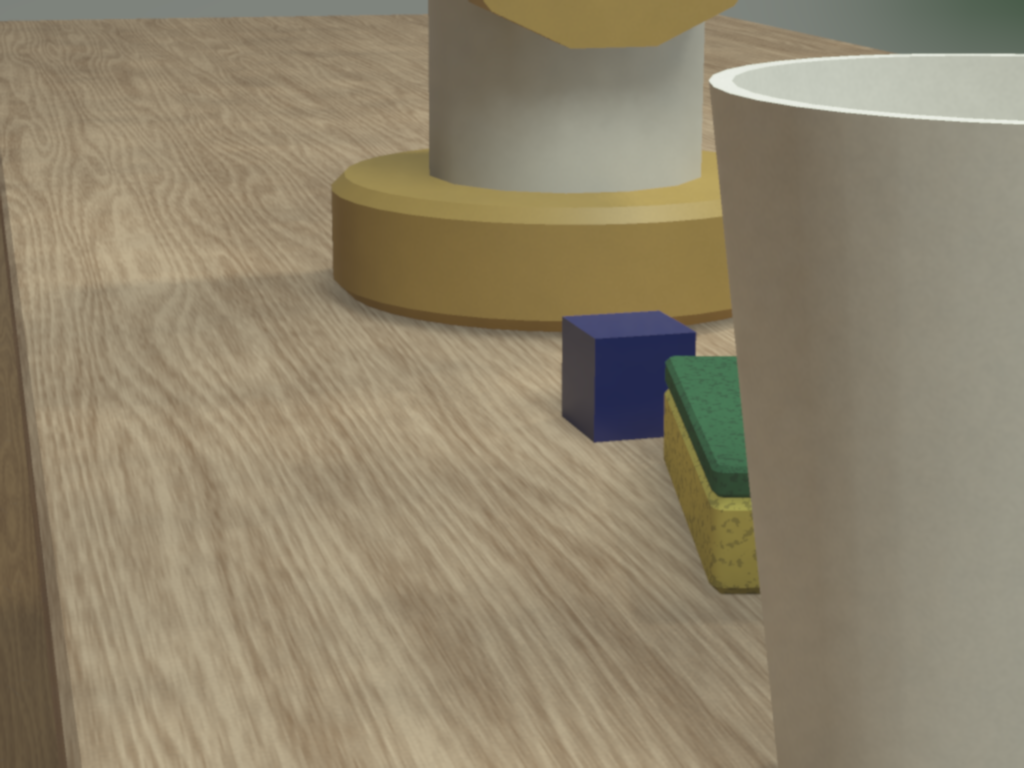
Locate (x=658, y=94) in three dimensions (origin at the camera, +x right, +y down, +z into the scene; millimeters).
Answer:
(42, -83, 608)

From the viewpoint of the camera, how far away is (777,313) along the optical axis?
26.5cm

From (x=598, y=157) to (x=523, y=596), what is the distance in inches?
9.54

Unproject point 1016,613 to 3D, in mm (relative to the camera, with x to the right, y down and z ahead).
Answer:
(61, 28, 257)

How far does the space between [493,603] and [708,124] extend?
27.58 inches

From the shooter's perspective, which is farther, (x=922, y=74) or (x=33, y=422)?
(x=33, y=422)

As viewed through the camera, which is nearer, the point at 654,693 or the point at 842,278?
the point at 842,278

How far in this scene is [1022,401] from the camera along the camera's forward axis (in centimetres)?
24.7

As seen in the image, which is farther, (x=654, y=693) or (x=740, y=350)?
(x=654, y=693)

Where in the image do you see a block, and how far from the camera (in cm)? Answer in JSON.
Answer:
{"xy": [619, 372], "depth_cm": 48.4}

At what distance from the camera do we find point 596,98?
60.0 centimetres

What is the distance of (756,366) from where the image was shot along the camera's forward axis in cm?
27.4

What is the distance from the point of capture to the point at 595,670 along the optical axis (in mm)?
351

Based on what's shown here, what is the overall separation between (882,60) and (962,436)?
0.082 m

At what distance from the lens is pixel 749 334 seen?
0.275 metres

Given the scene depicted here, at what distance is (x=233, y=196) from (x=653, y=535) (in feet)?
1.459

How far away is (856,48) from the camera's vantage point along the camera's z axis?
146.5 centimetres

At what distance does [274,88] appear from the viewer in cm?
120.8
